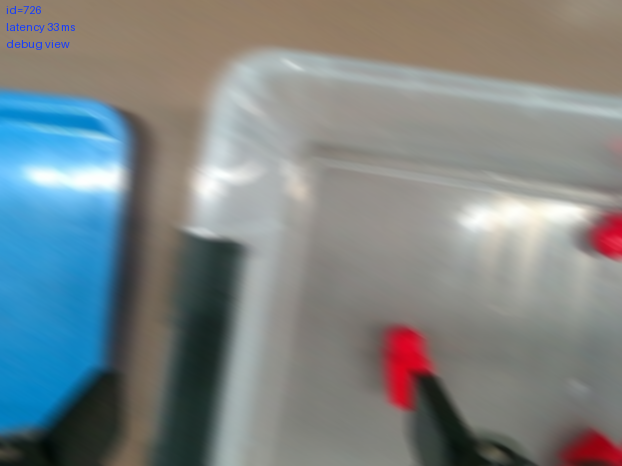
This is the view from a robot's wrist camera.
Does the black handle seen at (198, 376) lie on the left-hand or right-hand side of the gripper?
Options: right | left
left
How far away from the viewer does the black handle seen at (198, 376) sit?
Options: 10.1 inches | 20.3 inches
10.1 inches
